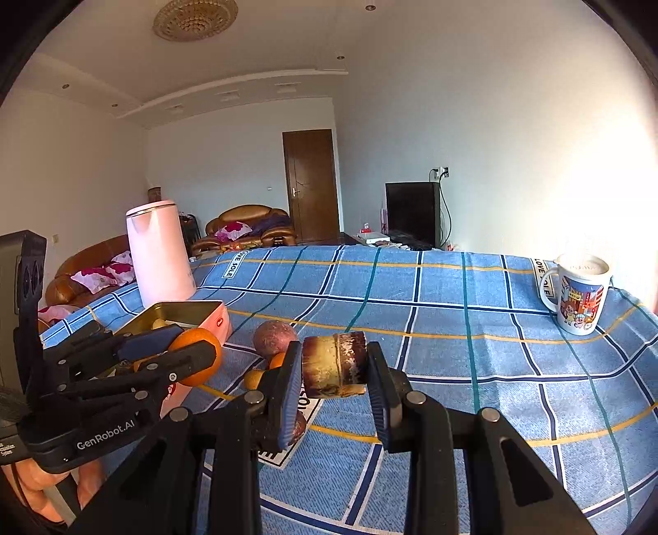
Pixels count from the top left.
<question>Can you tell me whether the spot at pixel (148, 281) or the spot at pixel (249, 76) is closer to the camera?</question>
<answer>The spot at pixel (148, 281) sits closer.</answer>
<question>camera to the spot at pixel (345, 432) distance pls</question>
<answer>18cm or so.</answer>
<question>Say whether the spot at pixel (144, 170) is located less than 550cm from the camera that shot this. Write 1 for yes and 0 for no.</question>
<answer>1</answer>
